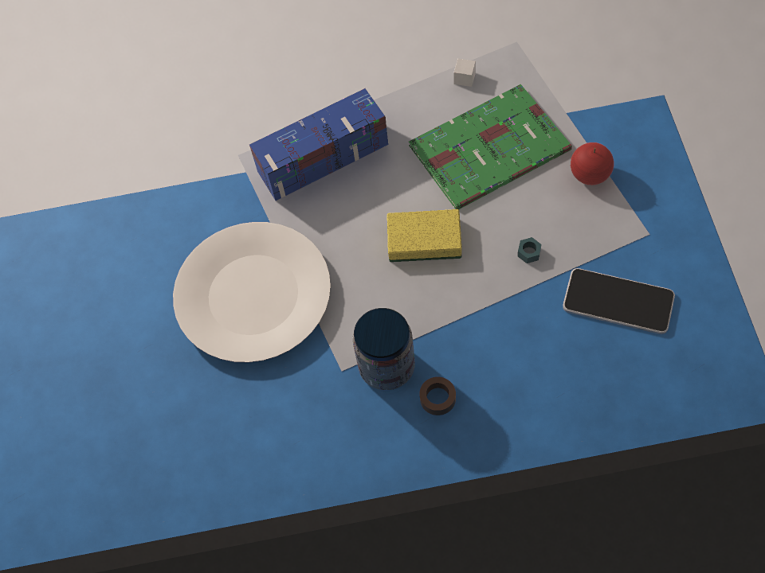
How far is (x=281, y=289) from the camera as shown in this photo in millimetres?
1576

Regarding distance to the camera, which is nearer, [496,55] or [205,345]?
[205,345]

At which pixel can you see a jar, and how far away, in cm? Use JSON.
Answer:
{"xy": [384, 348], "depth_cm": 139.9}

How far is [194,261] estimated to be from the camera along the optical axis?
1.594m

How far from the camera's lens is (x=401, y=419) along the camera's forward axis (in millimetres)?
1471

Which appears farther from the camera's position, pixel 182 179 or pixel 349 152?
pixel 182 179

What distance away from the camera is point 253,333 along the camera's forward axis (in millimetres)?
1544

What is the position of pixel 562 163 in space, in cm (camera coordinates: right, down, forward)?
(28.2, -19.3, 165.2)

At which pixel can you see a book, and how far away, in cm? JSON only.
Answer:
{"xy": [489, 146], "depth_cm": 166.3}

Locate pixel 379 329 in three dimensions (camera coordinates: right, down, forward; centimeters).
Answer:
(-0.4, 5.7, 141.3)

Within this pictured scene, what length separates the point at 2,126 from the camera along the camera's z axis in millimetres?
2948

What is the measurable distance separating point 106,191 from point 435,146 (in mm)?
1416

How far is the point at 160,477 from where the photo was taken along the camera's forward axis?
1455 mm

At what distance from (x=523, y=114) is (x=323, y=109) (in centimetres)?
32.2

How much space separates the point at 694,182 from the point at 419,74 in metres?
1.435

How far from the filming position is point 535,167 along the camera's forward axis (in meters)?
1.648

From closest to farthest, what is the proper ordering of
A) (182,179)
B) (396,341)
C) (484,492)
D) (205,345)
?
1. (484,492)
2. (396,341)
3. (205,345)
4. (182,179)

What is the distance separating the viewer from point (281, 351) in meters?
1.510

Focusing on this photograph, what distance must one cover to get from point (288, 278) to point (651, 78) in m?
1.658
